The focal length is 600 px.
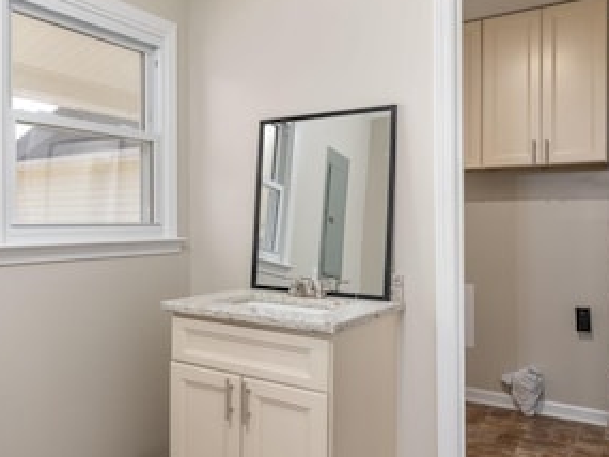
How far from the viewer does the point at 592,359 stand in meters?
4.06

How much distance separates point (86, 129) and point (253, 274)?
98 centimetres

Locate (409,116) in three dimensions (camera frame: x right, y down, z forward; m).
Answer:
(0.36, -0.43, 2.42)

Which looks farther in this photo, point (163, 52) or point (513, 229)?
point (513, 229)

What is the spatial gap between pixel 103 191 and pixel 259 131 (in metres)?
0.75

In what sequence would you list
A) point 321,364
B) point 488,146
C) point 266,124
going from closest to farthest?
point 321,364 < point 266,124 < point 488,146

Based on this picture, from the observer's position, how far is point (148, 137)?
2.66 meters

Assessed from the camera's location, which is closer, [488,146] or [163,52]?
[163,52]

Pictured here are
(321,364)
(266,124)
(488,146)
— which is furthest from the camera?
(488,146)

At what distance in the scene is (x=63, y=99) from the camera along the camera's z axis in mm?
2258

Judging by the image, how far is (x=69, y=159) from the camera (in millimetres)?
2300

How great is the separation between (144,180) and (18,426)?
4.07ft

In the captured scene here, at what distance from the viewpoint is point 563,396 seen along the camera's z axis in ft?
13.5

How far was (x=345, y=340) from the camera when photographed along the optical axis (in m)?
1.98

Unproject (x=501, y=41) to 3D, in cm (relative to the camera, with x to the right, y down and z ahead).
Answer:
(112, -113, 401)

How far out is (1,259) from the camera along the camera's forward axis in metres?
1.89

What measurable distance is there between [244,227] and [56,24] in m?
1.19

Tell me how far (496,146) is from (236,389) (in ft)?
8.53

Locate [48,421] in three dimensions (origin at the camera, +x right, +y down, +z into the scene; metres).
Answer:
(-0.97, 0.74, 2.09)

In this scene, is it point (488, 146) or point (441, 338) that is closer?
point (441, 338)

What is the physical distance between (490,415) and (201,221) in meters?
2.36

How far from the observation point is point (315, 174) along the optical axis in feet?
8.51

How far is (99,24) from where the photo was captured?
7.70 ft
